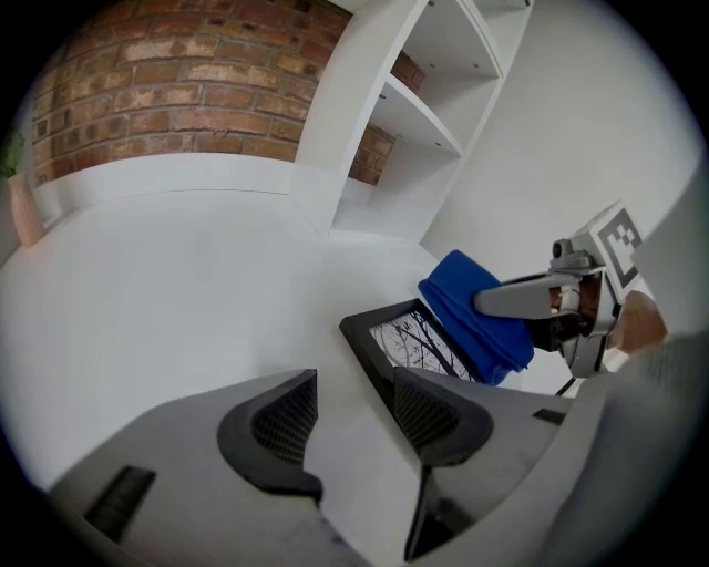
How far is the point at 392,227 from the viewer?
41.6 centimetres

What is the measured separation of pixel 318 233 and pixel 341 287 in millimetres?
125

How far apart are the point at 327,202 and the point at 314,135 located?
0.166 metres

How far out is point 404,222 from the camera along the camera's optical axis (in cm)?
44.0

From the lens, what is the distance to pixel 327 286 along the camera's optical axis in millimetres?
179

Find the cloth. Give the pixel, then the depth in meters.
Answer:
(475, 313), 0.150 meters

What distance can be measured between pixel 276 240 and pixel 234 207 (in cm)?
13.6

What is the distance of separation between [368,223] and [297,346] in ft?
1.029

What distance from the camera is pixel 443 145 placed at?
27.8 cm

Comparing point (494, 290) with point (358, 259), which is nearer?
point (494, 290)

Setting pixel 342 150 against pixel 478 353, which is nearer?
pixel 478 353

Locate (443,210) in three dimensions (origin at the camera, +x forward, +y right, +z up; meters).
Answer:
(0.618, 0.370, 0.305)

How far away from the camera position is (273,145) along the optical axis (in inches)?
13.36

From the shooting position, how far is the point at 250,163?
0.290 metres

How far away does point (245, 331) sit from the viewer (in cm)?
10.8

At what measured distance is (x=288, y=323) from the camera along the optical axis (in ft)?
0.420

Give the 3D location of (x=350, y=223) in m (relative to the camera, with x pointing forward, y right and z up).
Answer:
(0.317, -0.009, 0.119)

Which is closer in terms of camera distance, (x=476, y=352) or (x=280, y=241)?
(x=476, y=352)
